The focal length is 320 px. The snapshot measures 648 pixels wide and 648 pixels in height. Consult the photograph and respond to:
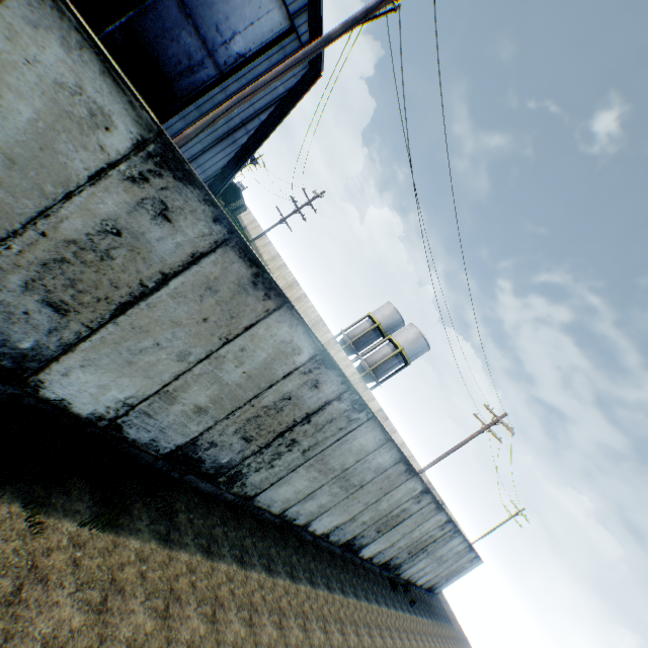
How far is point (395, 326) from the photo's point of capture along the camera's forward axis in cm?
4369

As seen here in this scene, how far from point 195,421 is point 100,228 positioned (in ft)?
10.8

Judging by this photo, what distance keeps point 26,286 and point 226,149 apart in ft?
59.4

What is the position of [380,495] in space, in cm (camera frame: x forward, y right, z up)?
(930, 161, -493)

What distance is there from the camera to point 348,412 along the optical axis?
22.0 ft

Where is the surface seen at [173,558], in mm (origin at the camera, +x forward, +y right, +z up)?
(5094, -2364, -3685)

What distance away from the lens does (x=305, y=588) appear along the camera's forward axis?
25.8ft

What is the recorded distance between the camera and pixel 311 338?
17.4 feet

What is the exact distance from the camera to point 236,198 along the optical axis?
5953 cm

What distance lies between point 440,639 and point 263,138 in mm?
27854

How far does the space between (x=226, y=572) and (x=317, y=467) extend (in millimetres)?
2542

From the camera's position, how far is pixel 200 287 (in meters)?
4.20

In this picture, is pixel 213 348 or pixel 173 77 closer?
pixel 213 348

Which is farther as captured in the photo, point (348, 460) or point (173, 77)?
point (173, 77)

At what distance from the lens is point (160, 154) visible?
131 inches

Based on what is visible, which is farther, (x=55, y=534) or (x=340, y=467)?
(x=340, y=467)

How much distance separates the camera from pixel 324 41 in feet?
22.4

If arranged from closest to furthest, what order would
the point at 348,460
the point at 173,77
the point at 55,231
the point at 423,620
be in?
the point at 55,231, the point at 348,460, the point at 423,620, the point at 173,77

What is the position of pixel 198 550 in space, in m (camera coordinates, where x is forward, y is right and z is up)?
(5.65, -2.18, -3.95)

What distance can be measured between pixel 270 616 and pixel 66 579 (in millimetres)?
4206

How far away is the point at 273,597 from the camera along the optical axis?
21.8 feet

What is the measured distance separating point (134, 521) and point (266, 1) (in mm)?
21870

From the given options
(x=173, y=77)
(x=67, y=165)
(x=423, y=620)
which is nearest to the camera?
(x=67, y=165)
